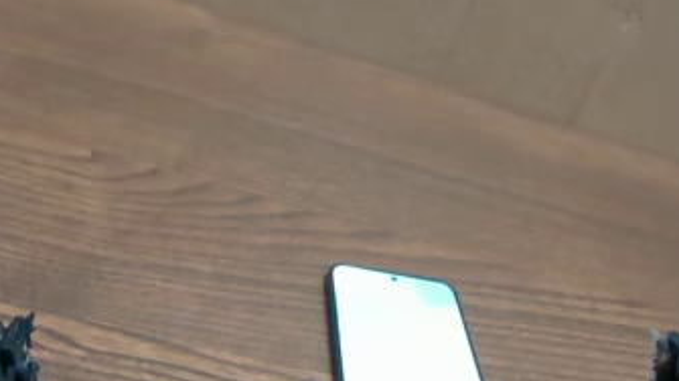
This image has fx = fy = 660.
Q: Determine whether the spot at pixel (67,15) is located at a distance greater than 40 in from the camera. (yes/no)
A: No
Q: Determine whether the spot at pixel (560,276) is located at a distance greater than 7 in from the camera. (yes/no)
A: Yes
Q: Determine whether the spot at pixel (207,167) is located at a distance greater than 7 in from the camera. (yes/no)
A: Yes
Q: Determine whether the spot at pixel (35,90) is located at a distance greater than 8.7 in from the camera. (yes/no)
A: Yes
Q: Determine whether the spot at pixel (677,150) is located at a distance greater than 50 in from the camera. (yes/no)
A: No
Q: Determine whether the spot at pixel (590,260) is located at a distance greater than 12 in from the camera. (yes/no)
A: Yes
